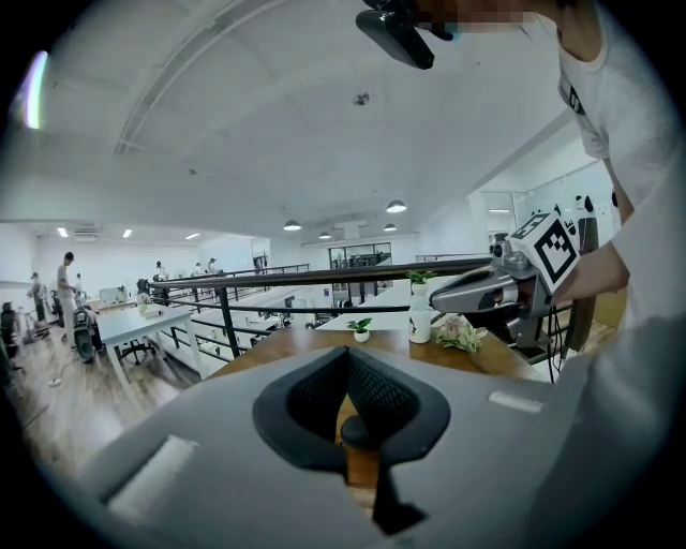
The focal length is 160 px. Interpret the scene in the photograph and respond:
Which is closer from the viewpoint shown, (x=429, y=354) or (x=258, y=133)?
(x=429, y=354)

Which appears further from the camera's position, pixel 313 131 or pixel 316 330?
pixel 313 131

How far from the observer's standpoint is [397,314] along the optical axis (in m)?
0.857

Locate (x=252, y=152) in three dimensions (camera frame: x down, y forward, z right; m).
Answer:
(-2.263, 2.429, -1.748)

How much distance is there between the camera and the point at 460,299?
0.533ft

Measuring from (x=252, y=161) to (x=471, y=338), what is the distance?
13.149 ft

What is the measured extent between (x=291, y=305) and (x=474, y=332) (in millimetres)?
6188

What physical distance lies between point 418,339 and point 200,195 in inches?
166.01

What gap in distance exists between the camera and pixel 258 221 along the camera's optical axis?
13.973ft

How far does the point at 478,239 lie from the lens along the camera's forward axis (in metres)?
2.646

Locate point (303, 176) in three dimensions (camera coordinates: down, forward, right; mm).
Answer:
(-2245, 3443, -953)

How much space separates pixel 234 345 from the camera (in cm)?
113.6

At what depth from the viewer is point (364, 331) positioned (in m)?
0.614

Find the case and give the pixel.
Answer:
[360,431]

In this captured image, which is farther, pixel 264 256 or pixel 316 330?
pixel 264 256

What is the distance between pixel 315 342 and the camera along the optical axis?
63.9cm

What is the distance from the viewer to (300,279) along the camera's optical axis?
0.874m

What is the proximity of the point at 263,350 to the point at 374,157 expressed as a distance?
3728mm
